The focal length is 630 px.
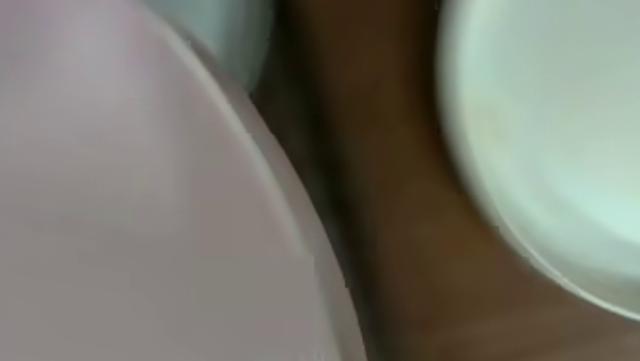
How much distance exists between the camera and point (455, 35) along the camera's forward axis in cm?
23.5

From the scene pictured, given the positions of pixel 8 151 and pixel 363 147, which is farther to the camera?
pixel 363 147

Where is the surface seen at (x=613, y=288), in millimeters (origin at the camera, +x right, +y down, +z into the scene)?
(108, 40, 220)

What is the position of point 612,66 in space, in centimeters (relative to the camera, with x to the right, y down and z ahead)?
(10.7, -4.2, 22.5)

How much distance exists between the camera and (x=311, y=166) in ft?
0.832

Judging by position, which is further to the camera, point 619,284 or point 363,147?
point 363,147

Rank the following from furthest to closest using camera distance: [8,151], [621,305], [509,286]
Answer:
[509,286]
[621,305]
[8,151]

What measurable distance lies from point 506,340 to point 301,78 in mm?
132

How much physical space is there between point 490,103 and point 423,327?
0.297 feet

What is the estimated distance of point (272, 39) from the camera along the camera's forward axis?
258 mm

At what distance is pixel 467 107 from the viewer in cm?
23.3

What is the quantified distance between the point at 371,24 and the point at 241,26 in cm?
5.2

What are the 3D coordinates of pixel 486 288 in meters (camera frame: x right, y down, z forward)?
(0.066, 0.042, 0.238)

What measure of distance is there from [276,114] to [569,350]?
0.487 ft

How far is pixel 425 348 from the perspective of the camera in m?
0.243

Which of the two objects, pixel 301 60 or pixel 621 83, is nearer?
pixel 621 83

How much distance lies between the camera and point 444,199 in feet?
0.797

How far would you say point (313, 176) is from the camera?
253mm

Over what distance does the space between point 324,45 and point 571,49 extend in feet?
0.309

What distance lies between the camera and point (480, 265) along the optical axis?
9.41 inches

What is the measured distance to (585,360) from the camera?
230 millimetres

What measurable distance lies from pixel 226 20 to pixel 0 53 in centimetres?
14.9

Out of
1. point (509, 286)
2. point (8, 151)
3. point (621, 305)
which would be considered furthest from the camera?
point (509, 286)
